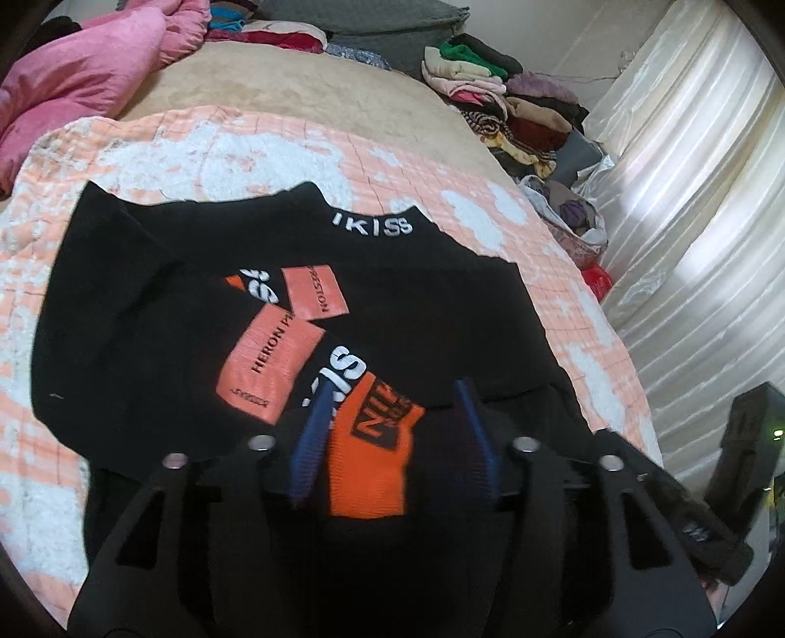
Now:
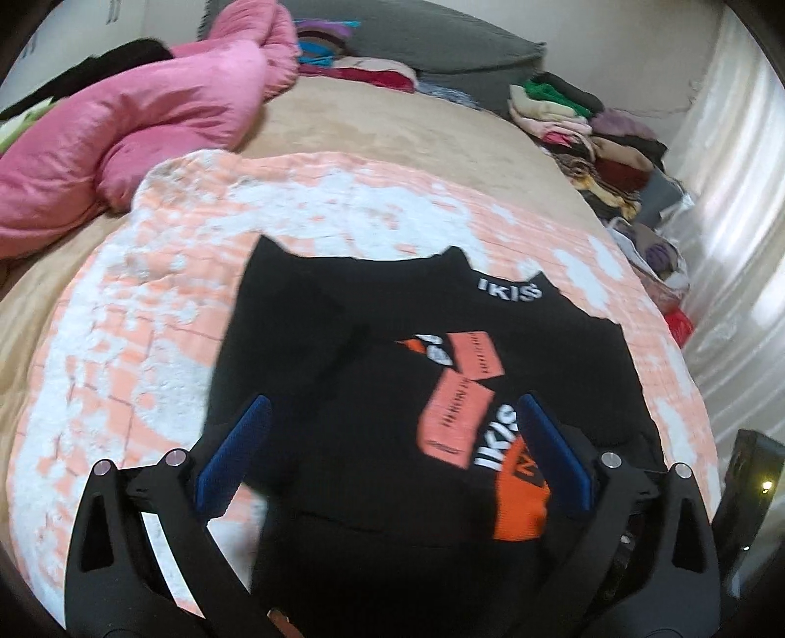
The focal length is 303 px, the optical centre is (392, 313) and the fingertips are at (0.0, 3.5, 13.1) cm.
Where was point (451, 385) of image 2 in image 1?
[270, 323]
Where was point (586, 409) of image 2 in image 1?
[469, 354]
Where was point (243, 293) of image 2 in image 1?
[65, 241]
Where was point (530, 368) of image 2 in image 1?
[388, 307]
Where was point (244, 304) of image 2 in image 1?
[63, 252]
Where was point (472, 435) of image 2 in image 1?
[289, 383]
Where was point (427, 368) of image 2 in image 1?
[243, 304]
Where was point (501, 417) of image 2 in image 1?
[334, 362]
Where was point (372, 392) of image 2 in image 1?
[175, 333]
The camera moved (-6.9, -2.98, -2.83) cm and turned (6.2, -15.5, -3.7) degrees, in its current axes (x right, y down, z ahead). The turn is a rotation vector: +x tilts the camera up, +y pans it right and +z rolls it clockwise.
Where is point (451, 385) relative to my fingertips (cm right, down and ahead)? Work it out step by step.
Match in image 1: (270, 323)
Lens distortion: too large to triangulate
Estimated depth ≈ 21.2 cm
Right of the camera ≈ 4.3 cm
Down from the camera ≈ 5.2 cm
Offset = (right, down, depth) - fingertips = (4.3, 5.2, 21.2) - (0.0, 3.5, 13.1) = (4.3, 1.7, 8.1) cm
Would closing now pinch that exact spot? no
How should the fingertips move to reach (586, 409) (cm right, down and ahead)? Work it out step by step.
Match in image 1: (469, 354)
Lens distortion: too large to triangulate
Estimated depth ≈ 24.5 cm
Right of the camera ≈ 19.3 cm
Down from the camera ≈ 9.6 cm
Offset = (right, down, depth) - fingertips = (19.3, 9.6, 24.5) - (0.0, 3.5, 13.1) = (19.3, 6.1, 11.4) cm
Would closing now pinch that exact spot? no
